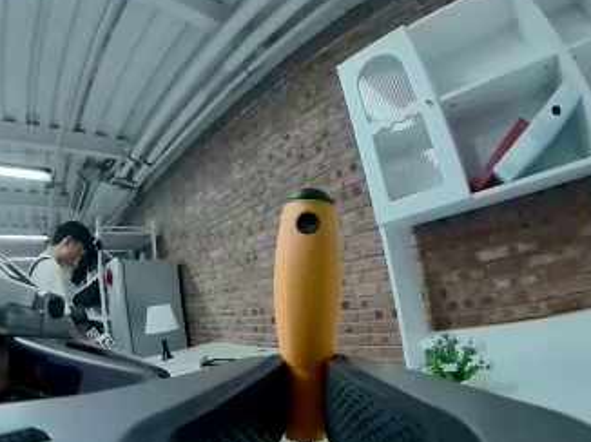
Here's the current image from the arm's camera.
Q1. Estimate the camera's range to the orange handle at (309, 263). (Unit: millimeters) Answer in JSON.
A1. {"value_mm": 105}

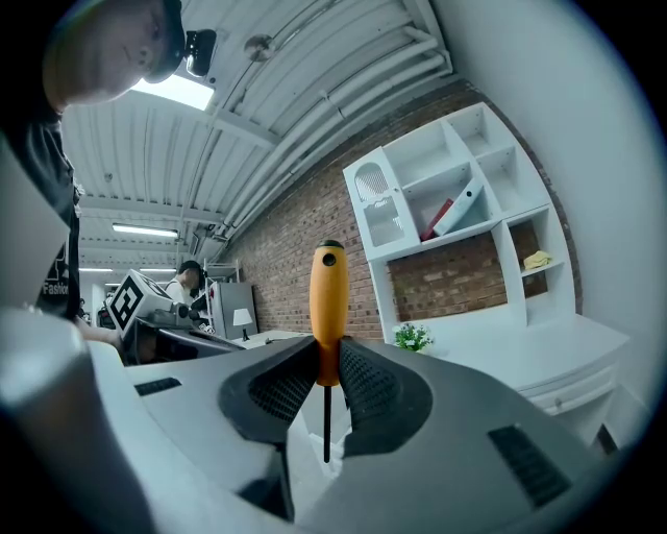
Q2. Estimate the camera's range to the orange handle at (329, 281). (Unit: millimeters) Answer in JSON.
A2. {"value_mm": 105}

